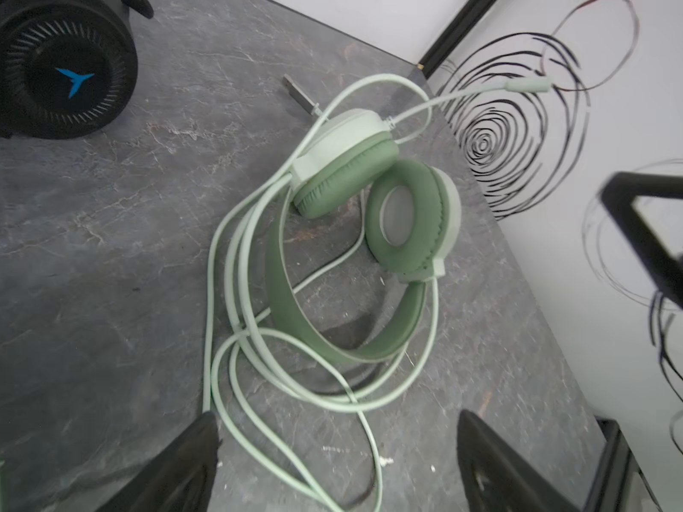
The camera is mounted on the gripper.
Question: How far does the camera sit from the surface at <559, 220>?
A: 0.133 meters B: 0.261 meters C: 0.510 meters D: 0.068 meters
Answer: C

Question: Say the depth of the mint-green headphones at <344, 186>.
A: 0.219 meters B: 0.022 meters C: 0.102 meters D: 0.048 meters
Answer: A

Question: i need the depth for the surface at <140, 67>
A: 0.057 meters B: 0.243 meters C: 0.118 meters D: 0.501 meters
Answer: B

